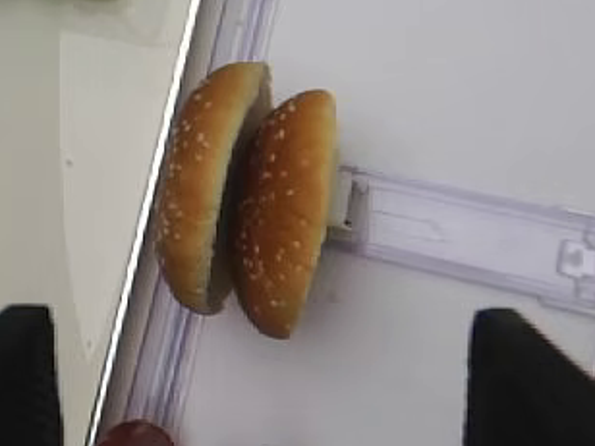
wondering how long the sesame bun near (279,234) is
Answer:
8.3 centimeters
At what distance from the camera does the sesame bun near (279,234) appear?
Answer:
30.8 centimeters
